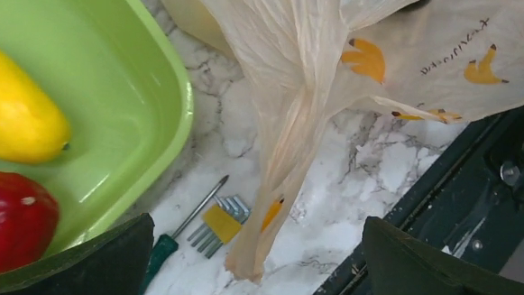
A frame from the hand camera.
Pushing it toward the image centre, which direction does the yellow oblong fruit located at (13, 115) go: right or left?
Answer:
Right.
Does the left side of the frame lie nearer to the shiny red ball located at (7, 222) than the right side does?
Answer:
Yes.
When laying out callouts, which side of the shiny red ball located at (7, 222), left or right, is nearer the gripper?
Answer:
Right.
Would packing the yellow oblong fruit located at (13, 115) away shrink the tally of items left of the gripper in the camera's view?
Answer:
Yes.
